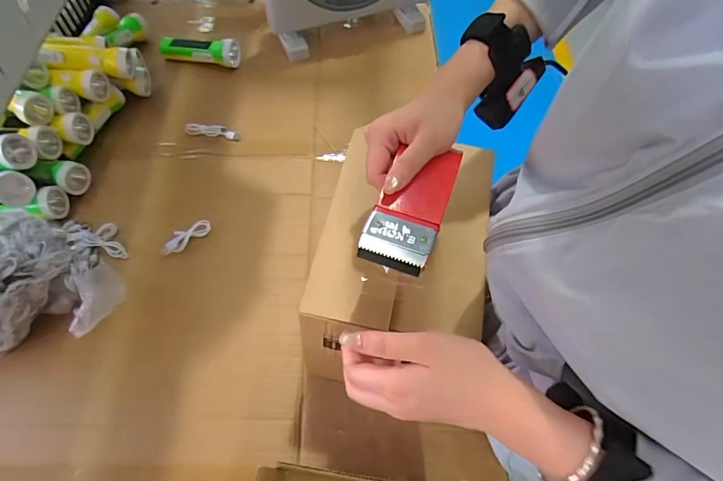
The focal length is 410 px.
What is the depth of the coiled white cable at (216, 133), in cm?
78.8
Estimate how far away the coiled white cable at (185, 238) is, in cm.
67.6
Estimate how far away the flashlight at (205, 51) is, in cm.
87.8
